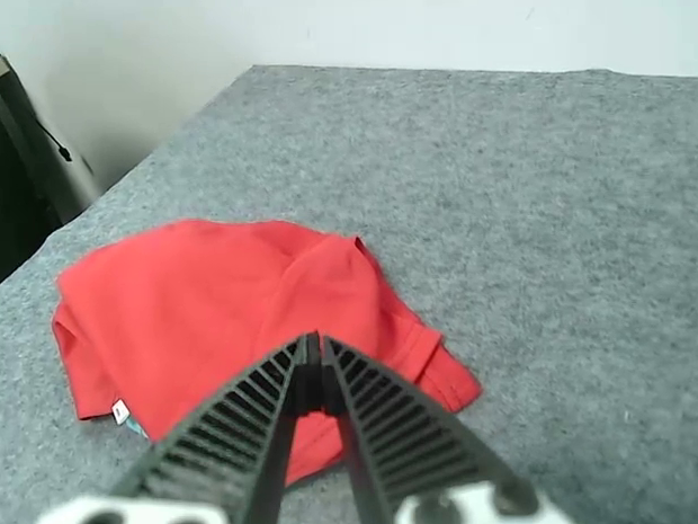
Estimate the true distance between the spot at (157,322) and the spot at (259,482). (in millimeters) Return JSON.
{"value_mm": 215}

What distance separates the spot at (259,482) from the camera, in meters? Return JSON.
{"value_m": 0.080}

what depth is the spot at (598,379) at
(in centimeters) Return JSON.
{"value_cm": 25.0}

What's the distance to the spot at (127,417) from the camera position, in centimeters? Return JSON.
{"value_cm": 27.4}

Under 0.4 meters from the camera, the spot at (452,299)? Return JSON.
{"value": true}

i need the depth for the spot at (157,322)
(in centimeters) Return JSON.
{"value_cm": 27.5}

